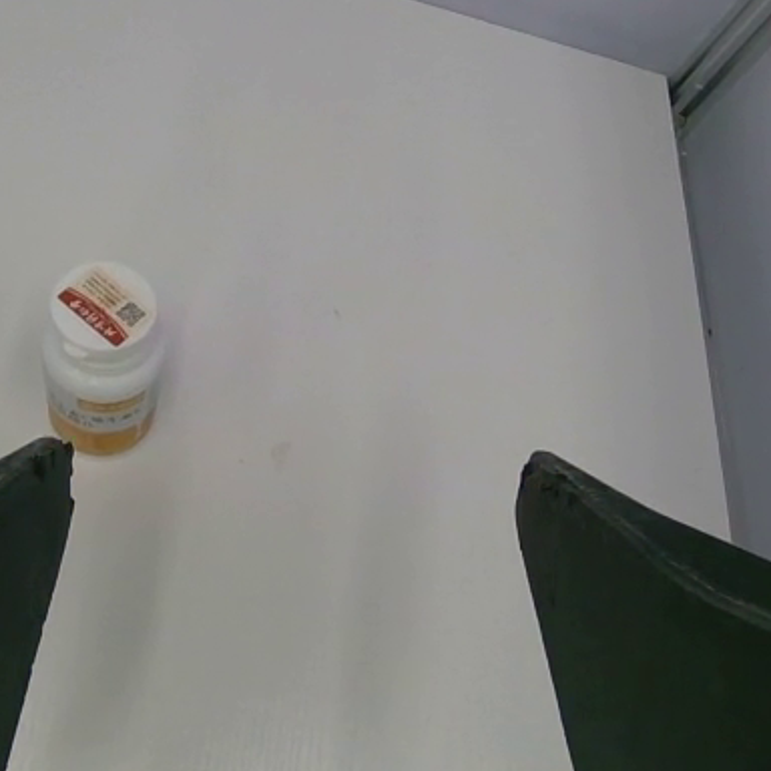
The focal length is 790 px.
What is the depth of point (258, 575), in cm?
36.8
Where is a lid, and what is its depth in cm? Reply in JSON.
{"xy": [103, 302], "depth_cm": 29.0}
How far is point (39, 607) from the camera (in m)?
0.13
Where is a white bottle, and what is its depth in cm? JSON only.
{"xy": [103, 342], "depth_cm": 28.3}
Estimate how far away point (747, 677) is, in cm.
7.1
